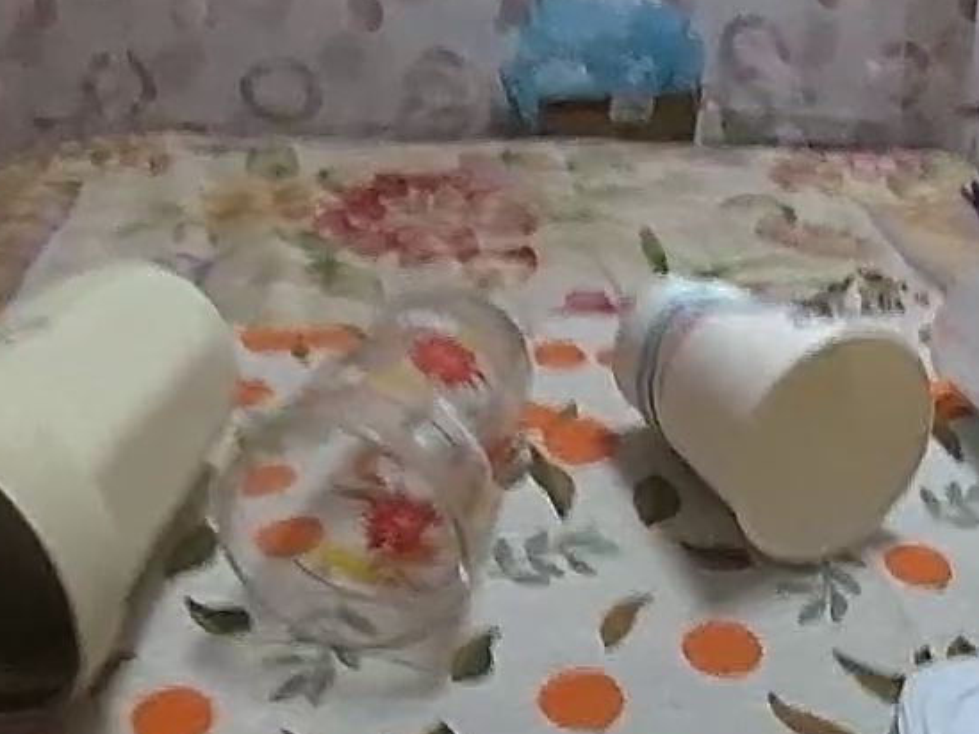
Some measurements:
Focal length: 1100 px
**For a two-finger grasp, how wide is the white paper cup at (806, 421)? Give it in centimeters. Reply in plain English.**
The breadth of the white paper cup at (806, 421) is about 6.0 centimeters.

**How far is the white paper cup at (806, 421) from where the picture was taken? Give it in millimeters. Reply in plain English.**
The white paper cup at (806, 421) has a depth from the camera of 290 millimeters.

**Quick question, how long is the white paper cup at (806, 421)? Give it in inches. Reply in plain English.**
The physical length of the white paper cup at (806, 421) comes to roughly 3.7 inches.

